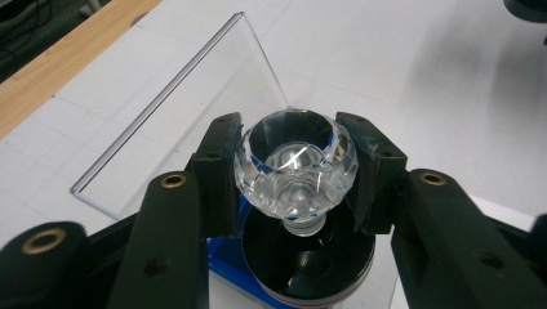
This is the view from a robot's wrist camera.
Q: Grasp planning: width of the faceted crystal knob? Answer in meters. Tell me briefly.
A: About 0.040 m, judging by the image.
